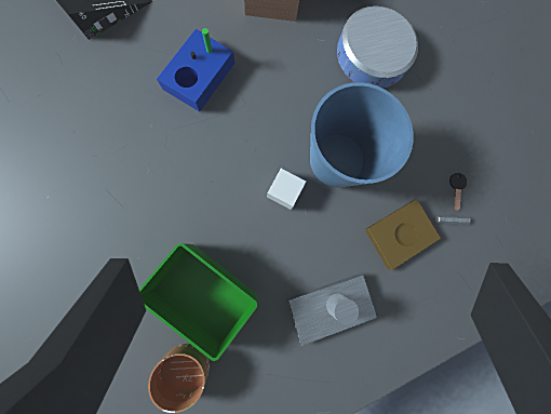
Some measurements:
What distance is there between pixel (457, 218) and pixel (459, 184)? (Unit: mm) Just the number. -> 40
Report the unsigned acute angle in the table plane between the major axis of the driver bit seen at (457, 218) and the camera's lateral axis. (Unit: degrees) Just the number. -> 2
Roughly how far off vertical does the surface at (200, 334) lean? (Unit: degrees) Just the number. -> 1
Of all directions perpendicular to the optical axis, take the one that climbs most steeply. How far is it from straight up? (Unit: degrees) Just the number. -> 83
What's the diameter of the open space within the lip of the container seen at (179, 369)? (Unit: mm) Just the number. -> 42
